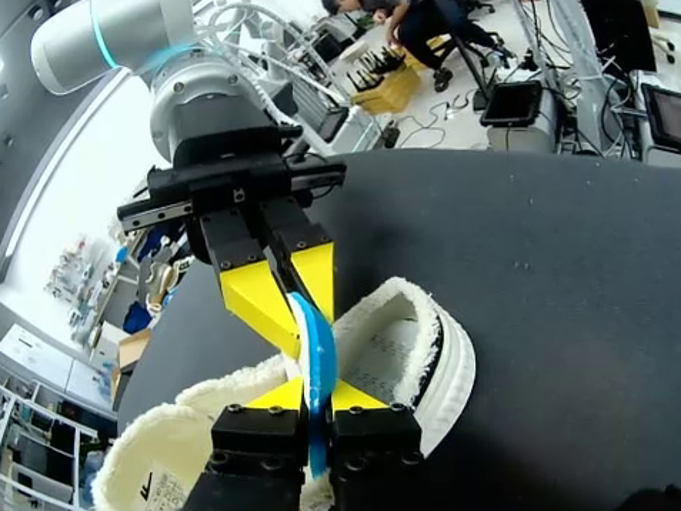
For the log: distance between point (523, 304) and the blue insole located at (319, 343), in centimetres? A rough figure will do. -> 12 centimetres
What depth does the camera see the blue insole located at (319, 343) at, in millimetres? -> 98 millimetres
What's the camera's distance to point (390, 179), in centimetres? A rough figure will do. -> 29 centimetres
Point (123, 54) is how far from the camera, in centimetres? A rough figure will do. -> 17 centimetres
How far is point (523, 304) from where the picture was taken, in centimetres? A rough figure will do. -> 14 centimetres
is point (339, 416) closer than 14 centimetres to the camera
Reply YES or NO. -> YES
